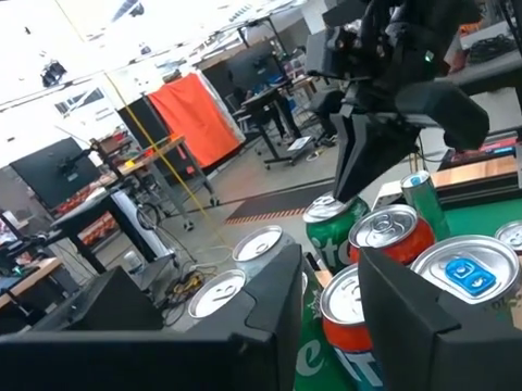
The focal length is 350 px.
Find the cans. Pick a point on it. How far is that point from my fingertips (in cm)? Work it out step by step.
Where the fingertips would meet: at (331, 260), depth ≈ 11.0 cm
Cans: at (383, 232), depth ≈ 25.5 cm
Ahead = object depth − fingertip depth = 25.5 − 11.0 = 14.5 cm
Right of the fingertips ≈ 5.1 cm
Down from the fingertips ≈ 0.6 cm
Total distance = √(ahead² + right² + down²) = √(14.5² + 5.1² + 0.6²) = 15.4 cm
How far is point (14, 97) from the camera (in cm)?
421.5
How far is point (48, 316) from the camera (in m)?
2.226
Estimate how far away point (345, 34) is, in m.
0.251
